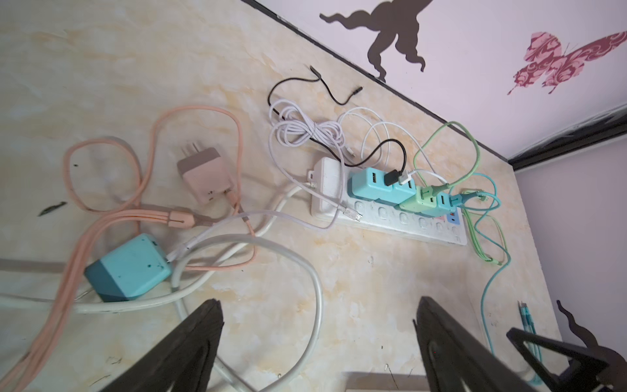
If a robot sorting these two by position mixed up its rule and ordered them left-to-right instead of right-to-left, which comes first, the teal adapter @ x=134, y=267 or the power strip?
A. the teal adapter
B. the power strip
-> A
Would the teal adapter need a longer hook than the power strip to pull it in to the camera?
A. no
B. yes
-> A
Which direction, left or right, would the power strip need to go to end up on the other side of the teal adapter as seen by the camera?
A. right
B. left
-> B
